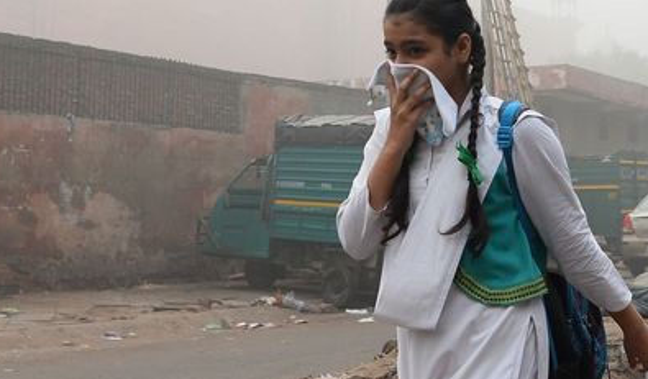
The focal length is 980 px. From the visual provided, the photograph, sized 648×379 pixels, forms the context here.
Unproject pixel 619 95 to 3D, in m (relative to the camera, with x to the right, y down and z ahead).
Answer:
(7.87, -2.50, 25.65)

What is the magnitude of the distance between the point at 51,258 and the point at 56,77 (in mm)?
2686

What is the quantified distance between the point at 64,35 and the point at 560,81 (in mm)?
16801

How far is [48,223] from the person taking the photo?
1471 cm

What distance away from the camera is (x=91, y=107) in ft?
50.5

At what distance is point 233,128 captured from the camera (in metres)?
17.6

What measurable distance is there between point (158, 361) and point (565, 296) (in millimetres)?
6868

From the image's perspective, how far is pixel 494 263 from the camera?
6.93ft

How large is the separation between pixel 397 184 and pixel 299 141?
1158 cm

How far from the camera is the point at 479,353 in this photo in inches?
81.2

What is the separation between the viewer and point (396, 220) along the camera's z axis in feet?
7.16

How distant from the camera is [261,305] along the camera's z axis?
12.9 metres

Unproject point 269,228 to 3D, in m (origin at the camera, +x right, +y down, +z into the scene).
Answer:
(-0.75, 0.55, 13.81)

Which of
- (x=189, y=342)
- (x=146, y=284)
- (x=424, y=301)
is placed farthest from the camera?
(x=146, y=284)

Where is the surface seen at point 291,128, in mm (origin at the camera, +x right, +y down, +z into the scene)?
(-461, -861, 13972)

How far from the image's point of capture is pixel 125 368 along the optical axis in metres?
8.41

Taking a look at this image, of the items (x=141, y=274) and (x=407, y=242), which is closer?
(x=407, y=242)

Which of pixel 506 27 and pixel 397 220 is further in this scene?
pixel 506 27

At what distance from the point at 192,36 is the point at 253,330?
2617cm

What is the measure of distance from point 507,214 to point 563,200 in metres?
0.15

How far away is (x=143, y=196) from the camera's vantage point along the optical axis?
1607cm

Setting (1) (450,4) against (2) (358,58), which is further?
(2) (358,58)

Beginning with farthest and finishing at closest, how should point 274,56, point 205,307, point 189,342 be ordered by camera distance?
point 274,56
point 205,307
point 189,342
